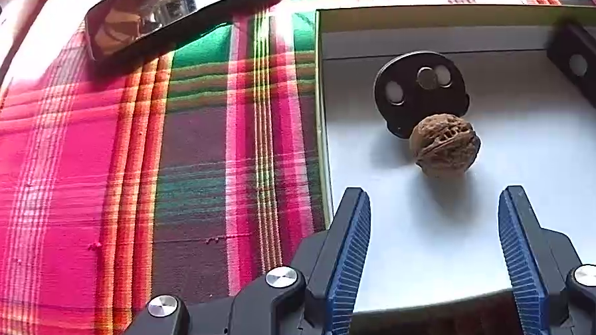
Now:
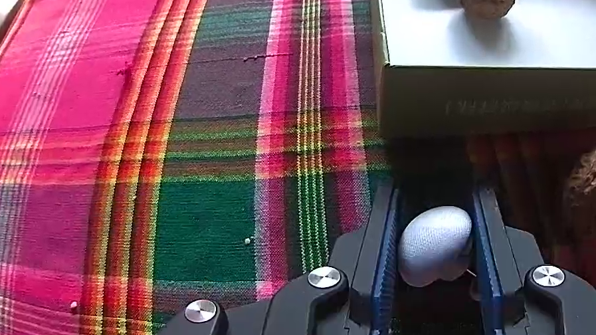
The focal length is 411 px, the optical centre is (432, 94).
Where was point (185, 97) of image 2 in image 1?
[157, 284]
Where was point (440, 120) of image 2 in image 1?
[401, 323]
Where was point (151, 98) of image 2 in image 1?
[126, 283]
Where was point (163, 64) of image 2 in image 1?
[129, 242]
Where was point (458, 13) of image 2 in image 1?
[415, 172]
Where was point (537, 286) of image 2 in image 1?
on the gripper
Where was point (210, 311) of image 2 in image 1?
on the gripper
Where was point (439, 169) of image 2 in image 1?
out of view
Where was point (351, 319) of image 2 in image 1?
on the gripper
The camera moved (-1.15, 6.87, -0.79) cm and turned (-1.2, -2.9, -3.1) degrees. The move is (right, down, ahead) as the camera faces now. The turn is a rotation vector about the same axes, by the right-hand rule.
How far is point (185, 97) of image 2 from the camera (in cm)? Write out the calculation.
In image 1: (157, 284)
Lens distortion: too large to triangulate
Depth by eye ≈ 14.4 cm
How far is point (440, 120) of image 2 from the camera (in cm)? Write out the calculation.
In image 1: (401, 323)
Lens distortion: too large to triangulate
Depth by eye ≈ 13.9 cm
